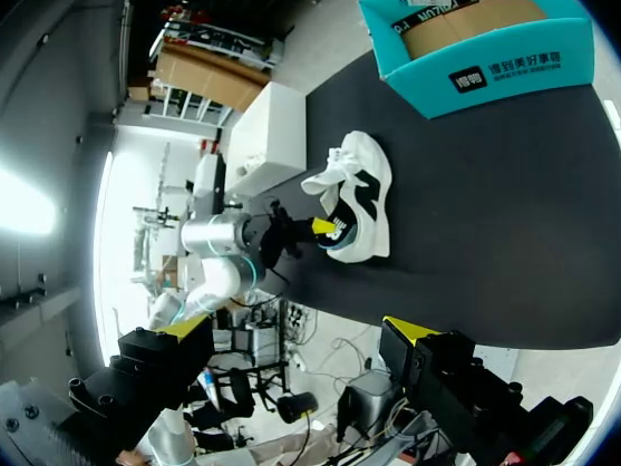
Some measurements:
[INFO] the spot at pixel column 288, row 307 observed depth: 2.07 metres
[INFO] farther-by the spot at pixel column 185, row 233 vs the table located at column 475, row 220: 0.22 metres
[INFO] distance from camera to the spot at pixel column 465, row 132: 0.33 metres
